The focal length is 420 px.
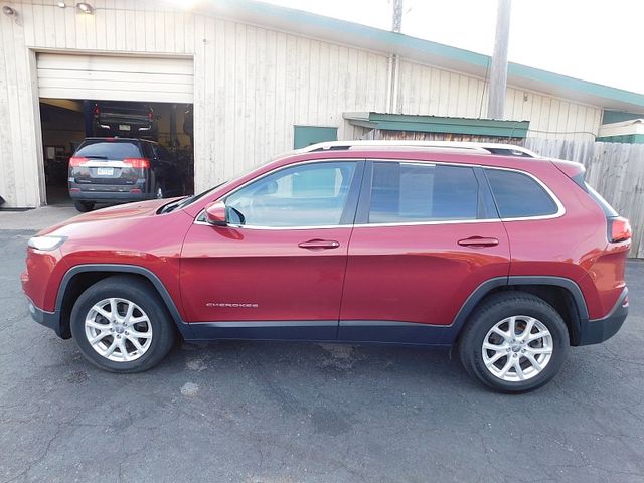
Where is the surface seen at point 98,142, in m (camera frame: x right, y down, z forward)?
(-4.85, -2.15, 9.15)

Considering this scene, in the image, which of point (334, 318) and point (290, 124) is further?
point (290, 124)

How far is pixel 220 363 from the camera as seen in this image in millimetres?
3500

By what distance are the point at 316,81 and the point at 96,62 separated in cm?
544

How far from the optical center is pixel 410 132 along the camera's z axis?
7.48 meters

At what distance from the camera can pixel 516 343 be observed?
3.12 meters

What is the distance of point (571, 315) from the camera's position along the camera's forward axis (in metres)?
3.14

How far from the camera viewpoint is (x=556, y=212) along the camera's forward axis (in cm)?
305

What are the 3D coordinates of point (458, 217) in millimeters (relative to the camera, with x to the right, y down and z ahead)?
(994, -172, 3080)

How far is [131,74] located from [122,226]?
8.95 m

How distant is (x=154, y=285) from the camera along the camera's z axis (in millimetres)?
3148

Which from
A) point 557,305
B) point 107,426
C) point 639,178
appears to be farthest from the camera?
point 639,178

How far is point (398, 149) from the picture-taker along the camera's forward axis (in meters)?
3.24

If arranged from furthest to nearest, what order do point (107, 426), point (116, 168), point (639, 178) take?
1. point (116, 168)
2. point (639, 178)
3. point (107, 426)

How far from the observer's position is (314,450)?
99.7 inches

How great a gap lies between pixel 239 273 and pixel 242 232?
29cm

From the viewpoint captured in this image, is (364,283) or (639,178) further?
(639,178)

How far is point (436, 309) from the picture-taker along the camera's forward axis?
3076 millimetres

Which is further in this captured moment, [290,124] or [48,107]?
[48,107]

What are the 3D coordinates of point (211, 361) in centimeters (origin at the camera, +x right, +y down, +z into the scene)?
(-92, 100, 353)

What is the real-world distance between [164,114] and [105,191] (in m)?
11.9

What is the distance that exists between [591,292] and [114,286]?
350 centimetres

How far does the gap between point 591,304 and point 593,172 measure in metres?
5.57
